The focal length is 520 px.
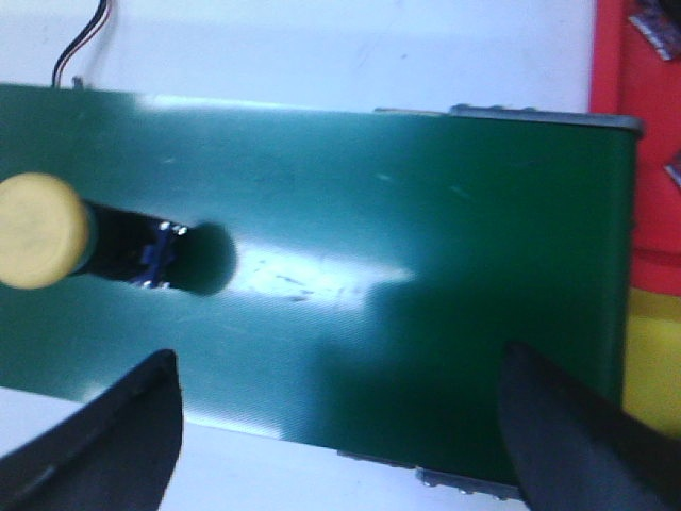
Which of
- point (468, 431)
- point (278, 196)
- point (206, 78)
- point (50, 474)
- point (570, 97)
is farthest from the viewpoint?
point (206, 78)

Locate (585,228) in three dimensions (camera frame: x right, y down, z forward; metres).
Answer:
(0.102, -0.006, 0.217)

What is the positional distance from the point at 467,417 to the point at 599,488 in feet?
0.471

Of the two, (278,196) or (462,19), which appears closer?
(278,196)

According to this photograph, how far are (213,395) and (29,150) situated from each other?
14.5cm

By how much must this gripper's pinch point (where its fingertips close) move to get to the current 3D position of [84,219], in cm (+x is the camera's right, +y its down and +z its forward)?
(-8.2, -3.9, 4.8)

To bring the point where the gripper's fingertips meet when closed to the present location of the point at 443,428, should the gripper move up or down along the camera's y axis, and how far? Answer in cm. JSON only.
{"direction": "down", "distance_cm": 4.4}

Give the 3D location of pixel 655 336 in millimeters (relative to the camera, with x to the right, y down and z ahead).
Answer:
(163, 48, 271)

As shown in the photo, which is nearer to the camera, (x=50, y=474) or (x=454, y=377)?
(x=50, y=474)

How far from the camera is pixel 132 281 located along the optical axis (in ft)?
0.699

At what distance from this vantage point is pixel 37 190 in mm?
160

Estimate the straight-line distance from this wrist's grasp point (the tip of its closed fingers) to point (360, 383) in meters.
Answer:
0.109

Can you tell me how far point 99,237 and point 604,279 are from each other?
0.631 feet

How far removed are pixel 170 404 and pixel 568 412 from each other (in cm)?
7.4

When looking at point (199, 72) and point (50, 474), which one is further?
point (199, 72)

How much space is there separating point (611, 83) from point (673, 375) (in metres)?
0.150

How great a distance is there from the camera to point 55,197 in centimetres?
16.0

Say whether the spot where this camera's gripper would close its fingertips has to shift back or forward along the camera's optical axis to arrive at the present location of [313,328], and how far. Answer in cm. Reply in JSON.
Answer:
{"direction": "forward", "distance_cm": 11.0}

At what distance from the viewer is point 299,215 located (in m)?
0.232

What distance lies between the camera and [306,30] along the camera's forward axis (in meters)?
0.316

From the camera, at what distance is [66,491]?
69mm

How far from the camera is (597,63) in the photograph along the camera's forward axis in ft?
0.855

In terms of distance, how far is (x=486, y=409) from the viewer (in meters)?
0.214

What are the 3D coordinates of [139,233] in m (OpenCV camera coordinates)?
(-0.078, -0.004, 0.207)

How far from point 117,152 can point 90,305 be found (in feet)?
0.233

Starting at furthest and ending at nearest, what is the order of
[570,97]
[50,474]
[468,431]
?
1. [570,97]
2. [468,431]
3. [50,474]

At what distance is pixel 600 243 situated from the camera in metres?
0.215
